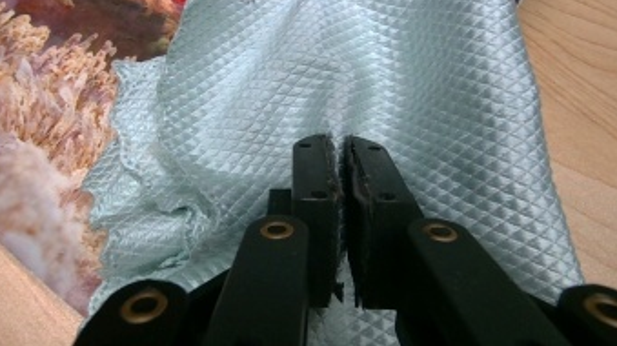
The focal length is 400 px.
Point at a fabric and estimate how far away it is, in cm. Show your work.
Position in the image: (355, 75)
Edge pixels: (119, 135), (540, 125)
Size in the image = sqrt((540 - 119)^2 + (135 - 125)^2) = 421 px
Real size ≈ 10.2 cm
Distance from the camera = focal length * real size / size in the image = 400 * 10.2 / 421 = 9.7 cm
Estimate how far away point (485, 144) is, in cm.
8.8
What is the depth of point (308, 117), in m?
0.100
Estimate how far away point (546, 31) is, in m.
0.148
